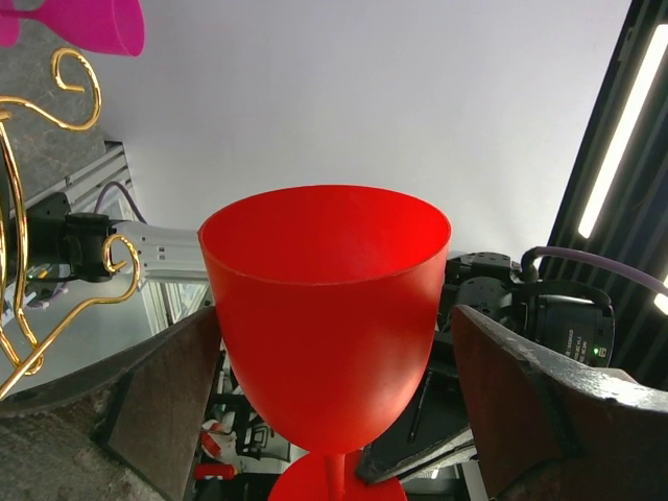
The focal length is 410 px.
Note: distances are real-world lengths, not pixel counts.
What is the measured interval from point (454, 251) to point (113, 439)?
0.90 m

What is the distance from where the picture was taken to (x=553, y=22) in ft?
2.24

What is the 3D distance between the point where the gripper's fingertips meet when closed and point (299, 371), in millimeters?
39

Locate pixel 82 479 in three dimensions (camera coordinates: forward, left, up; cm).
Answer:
(6.8, 4.4, -3.9)

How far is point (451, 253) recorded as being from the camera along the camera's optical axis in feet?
3.03

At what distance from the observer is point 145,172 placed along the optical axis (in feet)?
2.75

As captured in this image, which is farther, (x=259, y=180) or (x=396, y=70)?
(x=259, y=180)

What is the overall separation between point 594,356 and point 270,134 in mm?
661

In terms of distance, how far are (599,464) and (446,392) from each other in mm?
213

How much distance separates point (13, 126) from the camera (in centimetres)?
53.5

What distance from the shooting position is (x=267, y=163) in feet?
2.69

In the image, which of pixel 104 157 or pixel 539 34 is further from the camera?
pixel 104 157

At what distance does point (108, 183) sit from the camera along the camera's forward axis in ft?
2.50

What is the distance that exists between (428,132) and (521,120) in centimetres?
17.7

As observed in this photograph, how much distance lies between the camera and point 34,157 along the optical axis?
1.890 ft

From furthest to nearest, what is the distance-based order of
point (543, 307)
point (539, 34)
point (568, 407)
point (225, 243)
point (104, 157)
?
point (104, 157), point (539, 34), point (543, 307), point (225, 243), point (568, 407)

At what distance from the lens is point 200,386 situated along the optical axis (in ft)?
0.40

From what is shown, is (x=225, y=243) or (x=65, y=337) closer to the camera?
(x=225, y=243)

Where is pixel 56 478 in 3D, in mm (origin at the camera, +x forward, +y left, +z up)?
(63, 45, -36)

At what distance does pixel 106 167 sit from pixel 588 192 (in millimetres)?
2561

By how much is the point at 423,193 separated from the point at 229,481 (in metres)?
3.44

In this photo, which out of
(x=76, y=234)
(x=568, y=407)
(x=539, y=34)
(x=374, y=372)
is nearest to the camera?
(x=568, y=407)

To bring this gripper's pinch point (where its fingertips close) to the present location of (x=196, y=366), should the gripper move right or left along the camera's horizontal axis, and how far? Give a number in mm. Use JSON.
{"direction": "left", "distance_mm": 40}

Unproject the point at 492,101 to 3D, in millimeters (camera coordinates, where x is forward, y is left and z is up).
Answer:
(753, -281, 275)

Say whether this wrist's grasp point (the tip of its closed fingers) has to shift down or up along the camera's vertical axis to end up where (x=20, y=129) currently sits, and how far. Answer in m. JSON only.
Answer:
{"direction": "up", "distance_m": 0.182}

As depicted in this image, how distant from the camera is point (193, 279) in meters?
0.94

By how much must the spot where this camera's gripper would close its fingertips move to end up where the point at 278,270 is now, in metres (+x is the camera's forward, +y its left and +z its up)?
(0.014, 0.023, 0.011)
